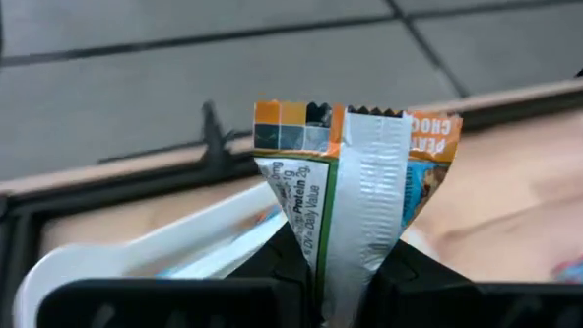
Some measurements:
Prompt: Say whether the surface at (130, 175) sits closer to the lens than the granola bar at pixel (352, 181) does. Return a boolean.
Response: False

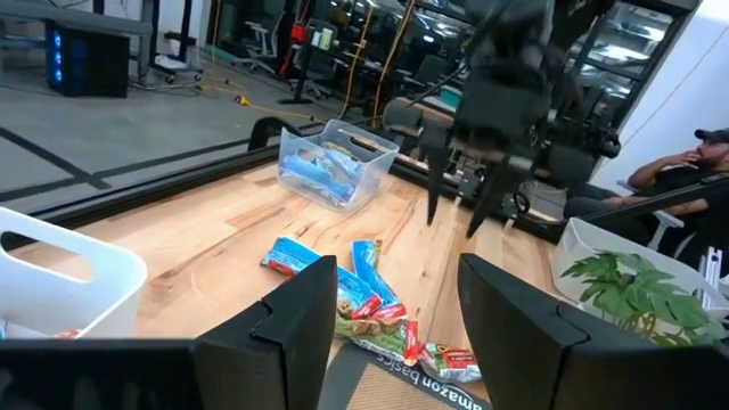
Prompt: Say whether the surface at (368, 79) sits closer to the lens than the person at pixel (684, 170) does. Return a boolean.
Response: False

